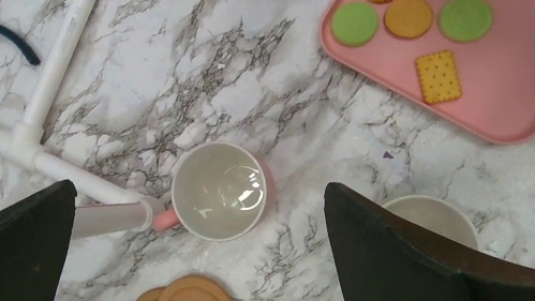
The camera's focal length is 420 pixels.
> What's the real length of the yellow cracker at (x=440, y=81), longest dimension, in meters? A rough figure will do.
Estimated 0.05 meters.
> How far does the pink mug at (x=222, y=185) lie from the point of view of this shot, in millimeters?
The depth is 437 millimeters.
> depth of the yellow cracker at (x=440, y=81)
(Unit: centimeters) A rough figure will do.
Maybe 39 centimeters.
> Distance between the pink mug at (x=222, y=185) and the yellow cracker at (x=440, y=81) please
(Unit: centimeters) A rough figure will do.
Roughly 23 centimeters.
